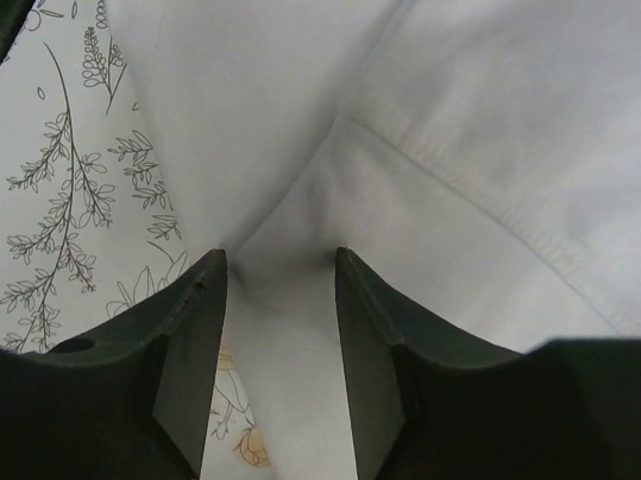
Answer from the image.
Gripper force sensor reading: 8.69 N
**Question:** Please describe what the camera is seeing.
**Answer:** A plain, pale cloth with folds and a seam lies over a white surface printed with thin line drawings of leaves and flowers. Two dark gripper fingers reach in from the bottom of the view. There are small touches of orange on the printed pattern near the bottom.

**Question:** teleop check: sideways distance from claw to the spot at (475, 88) (centimeters)? Roughly is fine. Positive means right.
**Answer:** 7

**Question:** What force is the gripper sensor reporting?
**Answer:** 8.69 N

**Question:** How much farther forward along the gripper's pointing direction is the spot at (475, 88) than the fingertips (centimeters)? Roughly is fine.
**Answer:** 5

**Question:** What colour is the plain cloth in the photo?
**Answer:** White or light grey

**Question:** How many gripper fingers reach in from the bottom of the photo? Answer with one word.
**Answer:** Two

